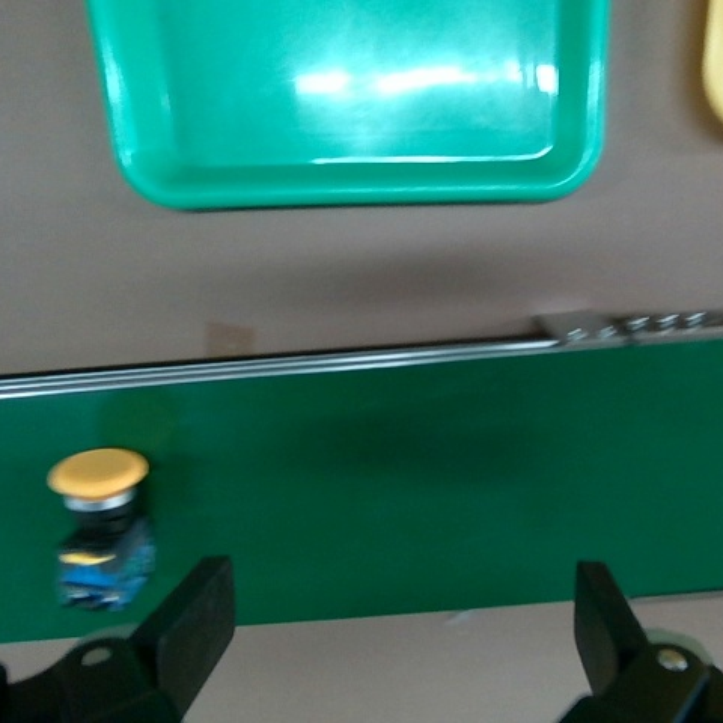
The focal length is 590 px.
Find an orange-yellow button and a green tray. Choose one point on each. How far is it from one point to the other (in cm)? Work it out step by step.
Orange-yellow button: pixel (104, 473), depth ≈ 28.6 cm
Green tray: pixel (252, 101), depth ≈ 31.3 cm
Offset in the image plane ≈ 20.6 cm
Depth offset = 31.3 - 28.6 = 2.7 cm
Straight-line distance = √(offset in the image plane² + depth offset²) = √(20.6² + 2.7²) = 20.8 cm
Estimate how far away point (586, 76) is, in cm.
29.5
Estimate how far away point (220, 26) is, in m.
0.302
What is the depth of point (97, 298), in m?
0.346
